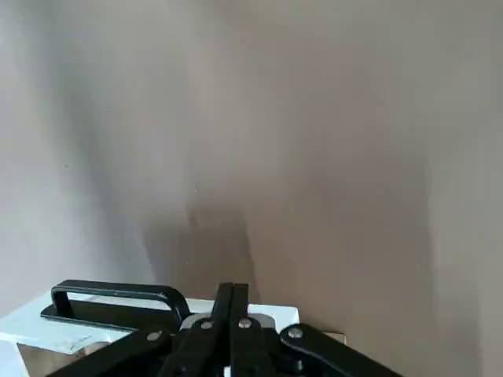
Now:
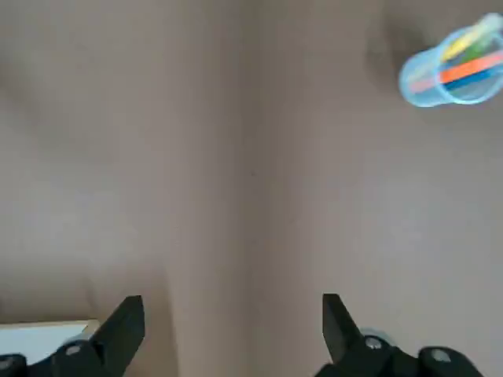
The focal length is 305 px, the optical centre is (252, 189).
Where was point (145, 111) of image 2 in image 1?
out of view
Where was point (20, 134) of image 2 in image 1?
[233, 63]
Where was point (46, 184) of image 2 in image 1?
[271, 136]
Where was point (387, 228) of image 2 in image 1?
out of view
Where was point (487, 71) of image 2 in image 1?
out of view
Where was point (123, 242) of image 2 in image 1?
[395, 224]
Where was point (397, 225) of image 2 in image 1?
out of view
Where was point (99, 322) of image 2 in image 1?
[346, 339]
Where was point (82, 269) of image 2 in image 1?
[323, 263]
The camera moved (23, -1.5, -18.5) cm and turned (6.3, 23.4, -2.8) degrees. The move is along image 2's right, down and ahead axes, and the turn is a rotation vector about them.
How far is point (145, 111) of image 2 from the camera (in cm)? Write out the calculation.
Same point in image 1: out of view, so can't triangulate
Estimated depth ≈ 47.7 cm
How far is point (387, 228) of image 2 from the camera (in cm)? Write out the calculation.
Same point in image 1: out of view, so can't triangulate
Estimated depth ≈ 50.7 cm
